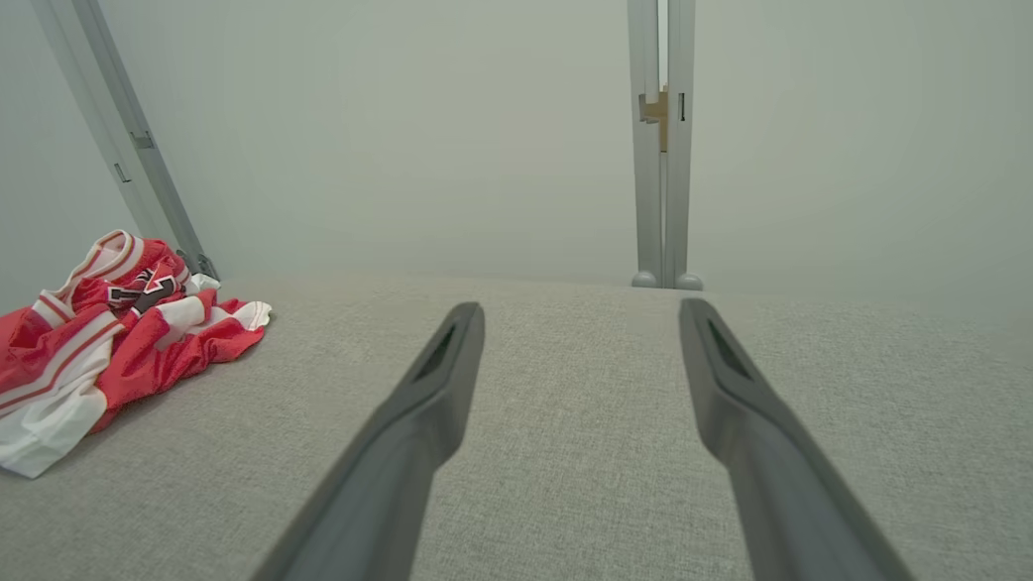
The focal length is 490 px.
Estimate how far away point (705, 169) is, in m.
0.664
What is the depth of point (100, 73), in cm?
83.6
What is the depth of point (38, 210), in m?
0.752
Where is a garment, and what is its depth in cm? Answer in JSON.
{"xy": [36, 378], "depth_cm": 29.9}
